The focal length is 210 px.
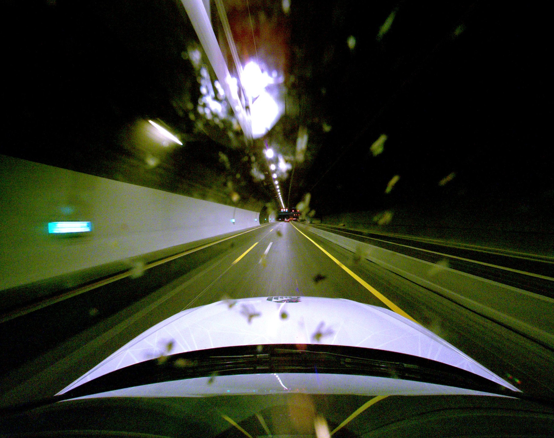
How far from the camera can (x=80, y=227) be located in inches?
256

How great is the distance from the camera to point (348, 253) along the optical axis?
344 inches

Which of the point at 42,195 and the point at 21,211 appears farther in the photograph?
the point at 42,195

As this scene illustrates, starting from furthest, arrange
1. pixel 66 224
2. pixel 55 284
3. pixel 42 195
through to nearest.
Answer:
pixel 66 224 > pixel 42 195 > pixel 55 284

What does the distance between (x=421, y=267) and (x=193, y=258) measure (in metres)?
7.62

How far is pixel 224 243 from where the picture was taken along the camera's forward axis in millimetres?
13122

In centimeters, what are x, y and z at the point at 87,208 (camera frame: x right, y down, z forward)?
(-636, -31, 683)

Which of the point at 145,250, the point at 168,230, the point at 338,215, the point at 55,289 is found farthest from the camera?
the point at 338,215

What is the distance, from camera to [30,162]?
16.7 feet

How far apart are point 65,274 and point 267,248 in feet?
23.7

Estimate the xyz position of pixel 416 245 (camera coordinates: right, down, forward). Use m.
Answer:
(7.07, 1.42, 10.79)

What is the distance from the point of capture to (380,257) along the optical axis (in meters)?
6.46

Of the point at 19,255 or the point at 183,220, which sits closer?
the point at 19,255

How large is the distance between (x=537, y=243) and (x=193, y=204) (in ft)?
58.1

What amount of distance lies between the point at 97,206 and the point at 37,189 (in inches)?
70.8

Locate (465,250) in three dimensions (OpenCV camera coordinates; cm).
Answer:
(793, 140, 889)

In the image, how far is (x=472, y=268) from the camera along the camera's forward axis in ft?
19.5

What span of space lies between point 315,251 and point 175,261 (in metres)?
5.71

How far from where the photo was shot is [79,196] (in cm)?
654

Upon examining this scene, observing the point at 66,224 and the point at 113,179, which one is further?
the point at 113,179

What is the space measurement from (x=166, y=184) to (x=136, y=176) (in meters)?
2.14

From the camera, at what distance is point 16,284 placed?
4.79 m

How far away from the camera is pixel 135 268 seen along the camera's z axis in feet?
21.8
